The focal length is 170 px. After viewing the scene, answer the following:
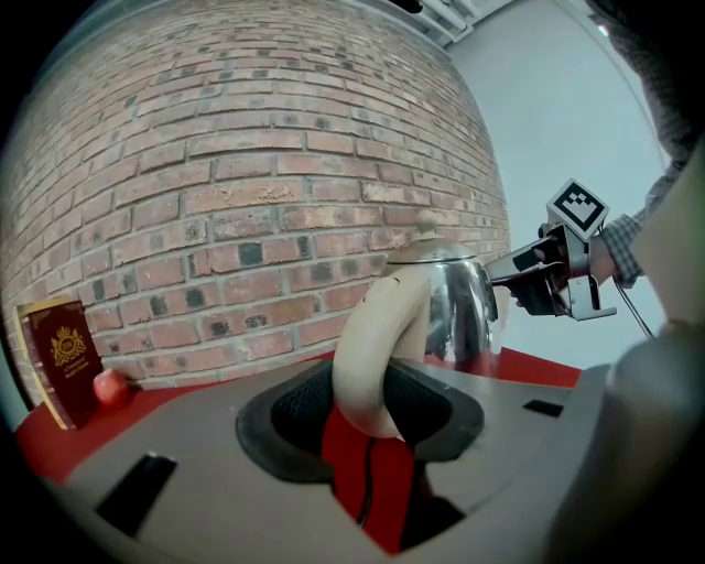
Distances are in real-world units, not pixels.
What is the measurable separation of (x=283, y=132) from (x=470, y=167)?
2.457ft

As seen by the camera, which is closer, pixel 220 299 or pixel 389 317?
pixel 389 317

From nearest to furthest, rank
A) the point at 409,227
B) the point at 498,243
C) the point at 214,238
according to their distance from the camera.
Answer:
1. the point at 214,238
2. the point at 409,227
3. the point at 498,243

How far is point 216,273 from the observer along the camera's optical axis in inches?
9.66

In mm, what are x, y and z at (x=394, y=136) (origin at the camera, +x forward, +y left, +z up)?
(381, -113, 408)

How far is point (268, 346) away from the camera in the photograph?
0.293 metres

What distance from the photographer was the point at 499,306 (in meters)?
0.794

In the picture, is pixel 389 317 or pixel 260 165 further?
pixel 260 165

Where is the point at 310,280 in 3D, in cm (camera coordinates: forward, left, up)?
(32.2, 8.9, -0.2)

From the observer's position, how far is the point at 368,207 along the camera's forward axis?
36.4 cm

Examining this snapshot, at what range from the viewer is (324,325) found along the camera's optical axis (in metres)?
0.342

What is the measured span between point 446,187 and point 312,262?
0.514m

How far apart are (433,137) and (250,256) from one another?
2.238ft

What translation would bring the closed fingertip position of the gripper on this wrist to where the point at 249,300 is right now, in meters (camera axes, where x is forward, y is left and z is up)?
(0.164, 0.201, 0.015)

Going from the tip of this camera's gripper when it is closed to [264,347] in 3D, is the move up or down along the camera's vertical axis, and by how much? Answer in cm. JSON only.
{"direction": "down", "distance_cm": 8.0}

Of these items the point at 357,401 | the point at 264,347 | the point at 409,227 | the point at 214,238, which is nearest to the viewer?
the point at 357,401

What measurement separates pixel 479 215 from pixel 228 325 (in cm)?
92.5

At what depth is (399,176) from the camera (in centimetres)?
39.6

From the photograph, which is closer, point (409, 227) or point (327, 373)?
point (327, 373)

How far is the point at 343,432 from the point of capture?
156mm

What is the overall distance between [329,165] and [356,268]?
9.13 inches

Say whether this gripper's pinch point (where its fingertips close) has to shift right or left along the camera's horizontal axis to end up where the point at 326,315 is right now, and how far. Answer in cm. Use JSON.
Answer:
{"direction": "left", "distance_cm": 6.8}

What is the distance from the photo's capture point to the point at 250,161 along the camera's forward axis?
0.810 ft

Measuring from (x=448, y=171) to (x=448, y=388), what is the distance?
67.9cm

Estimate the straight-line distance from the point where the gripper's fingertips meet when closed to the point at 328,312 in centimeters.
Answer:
24.3

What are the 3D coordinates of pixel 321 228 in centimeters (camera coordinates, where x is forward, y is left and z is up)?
(32.2, 6.8, 10.2)

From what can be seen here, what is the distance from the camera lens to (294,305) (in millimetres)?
312
